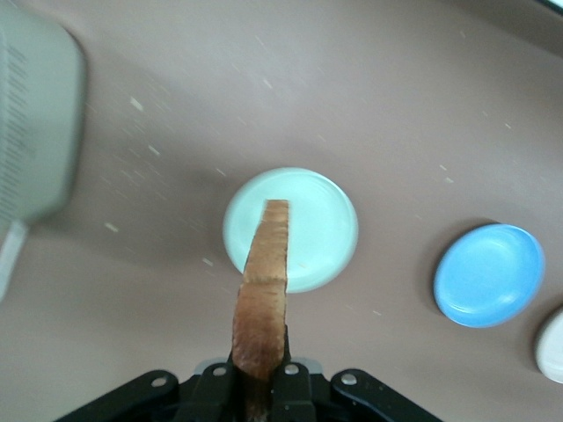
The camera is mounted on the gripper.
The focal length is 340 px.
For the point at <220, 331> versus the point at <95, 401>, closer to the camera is the point at <95, 401>.
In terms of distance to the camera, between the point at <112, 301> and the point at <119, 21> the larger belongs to the point at <112, 301>.
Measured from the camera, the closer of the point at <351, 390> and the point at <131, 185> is the point at <351, 390>.
